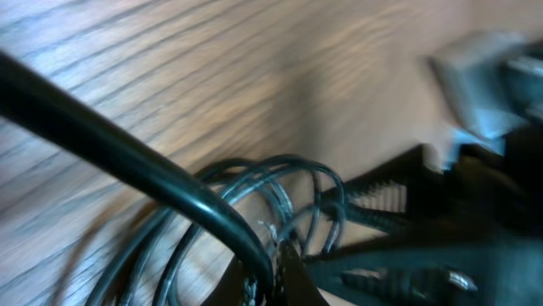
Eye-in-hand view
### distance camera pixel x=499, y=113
The estimated depth of pixel x=499, y=113 from the camera is 11.0 centimeters.

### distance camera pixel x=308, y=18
The estimated depth of pixel x=308, y=18 from the camera is 18.3 centimeters.

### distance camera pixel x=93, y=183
The estimated depth of pixel x=93, y=183 from the camera is 10.1 centimeters.

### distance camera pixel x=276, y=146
The estimated depth of pixel x=276, y=146 from the camera is 17.7 centimeters.

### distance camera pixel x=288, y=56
The estimated depth of pixel x=288, y=56 from the camera is 17.3 centimeters.

